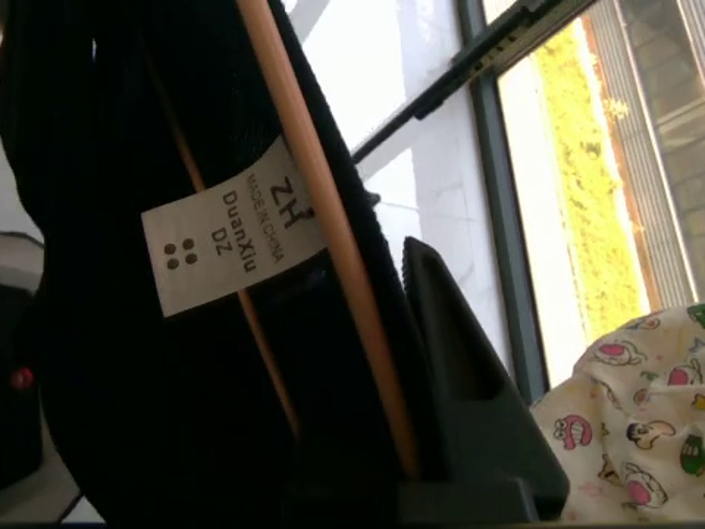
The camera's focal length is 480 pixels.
<question>Say whether the spot at [510, 37] is located less than 50 cm from the camera that shot this. (Y/N)</question>
<answer>N</answer>
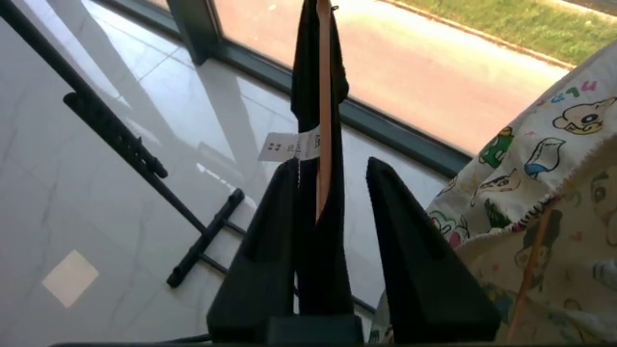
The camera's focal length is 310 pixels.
<question>Say whether the spot at [215, 261] is located less than 50 cm from the camera that shot this. (Y/N)</question>
<answer>N</answer>
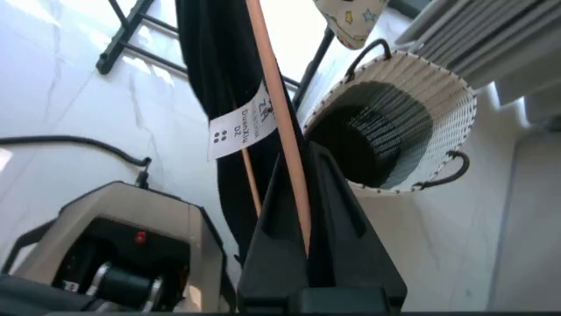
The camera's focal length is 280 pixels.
<question>Say whether the spot at [436, 59] is located less than 70 cm from the camera that shot this. (Y/N)</question>
<answer>N</answer>
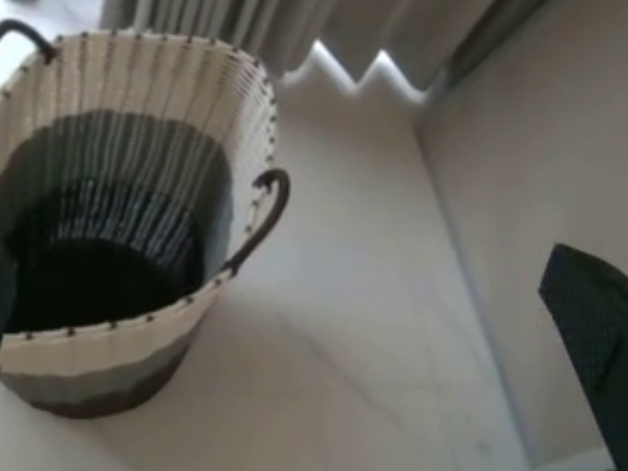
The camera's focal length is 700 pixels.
<question>Say whether the spot at [261, 336] is located less than 300 cm from the camera that shot this. (Y/N)</question>
<answer>Y</answer>
